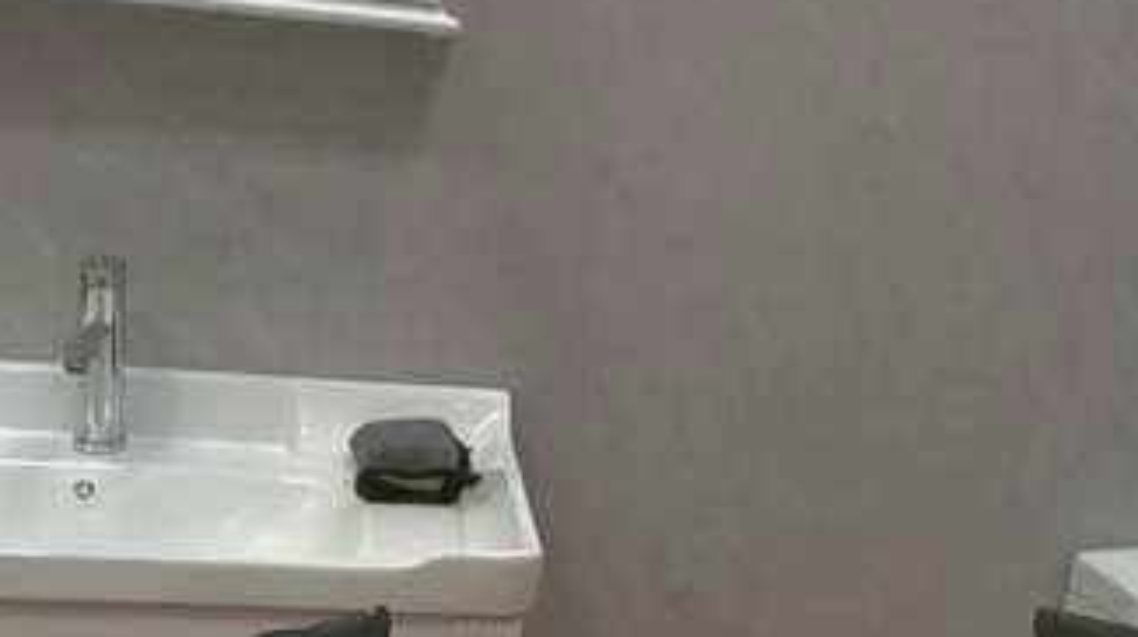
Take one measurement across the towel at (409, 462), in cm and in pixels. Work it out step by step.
Real size ~ 10.7 cm
Opposite edges: (351, 462), (470, 462)
Size in pixels = 470 - 351 = 119 px
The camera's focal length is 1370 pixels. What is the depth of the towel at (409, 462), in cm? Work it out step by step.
Distance = focal length * real size / size in pixels = 1370 * 10.7 / 119 = 123.2 cm
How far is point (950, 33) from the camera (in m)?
1.471
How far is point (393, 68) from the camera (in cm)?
137.3
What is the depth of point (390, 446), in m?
1.265
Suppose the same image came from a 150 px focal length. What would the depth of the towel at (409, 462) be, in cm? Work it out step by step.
Distance = focal length * real size / size in pixels = 150 * 10.7 / 119 = 13.5 cm
